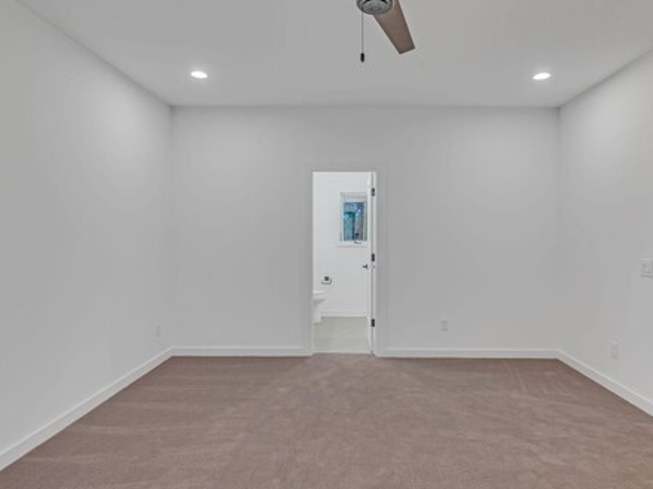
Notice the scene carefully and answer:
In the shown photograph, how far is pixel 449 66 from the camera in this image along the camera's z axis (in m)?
3.84

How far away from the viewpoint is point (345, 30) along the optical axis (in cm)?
309

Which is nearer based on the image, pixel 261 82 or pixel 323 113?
pixel 261 82

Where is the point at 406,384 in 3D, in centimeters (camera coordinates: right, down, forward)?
(67, 121, 411)

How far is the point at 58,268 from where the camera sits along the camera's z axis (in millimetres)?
2836

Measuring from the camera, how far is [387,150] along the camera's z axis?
5056 millimetres

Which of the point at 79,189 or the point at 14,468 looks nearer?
the point at 14,468

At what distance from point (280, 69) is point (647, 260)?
309cm

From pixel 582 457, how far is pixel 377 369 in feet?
6.43

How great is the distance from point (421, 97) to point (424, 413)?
2.93 metres

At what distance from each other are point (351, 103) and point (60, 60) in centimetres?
280

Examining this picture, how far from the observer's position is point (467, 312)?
16.6ft

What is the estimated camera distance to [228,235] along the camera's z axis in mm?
4869

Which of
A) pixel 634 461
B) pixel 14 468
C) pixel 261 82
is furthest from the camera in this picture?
pixel 261 82

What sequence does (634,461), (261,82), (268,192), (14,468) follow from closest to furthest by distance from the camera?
(14,468)
(634,461)
(261,82)
(268,192)

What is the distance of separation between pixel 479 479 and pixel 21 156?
3075mm

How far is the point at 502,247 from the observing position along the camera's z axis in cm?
510

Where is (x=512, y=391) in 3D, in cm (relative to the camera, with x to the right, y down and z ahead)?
(149, 121, 399)

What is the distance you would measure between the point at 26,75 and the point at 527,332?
16.3 feet

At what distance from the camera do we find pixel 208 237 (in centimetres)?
485

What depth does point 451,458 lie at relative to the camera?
108 inches

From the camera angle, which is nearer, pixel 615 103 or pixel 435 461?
pixel 435 461

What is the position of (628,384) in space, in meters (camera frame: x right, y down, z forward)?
(2.31, 1.09, 3.91)
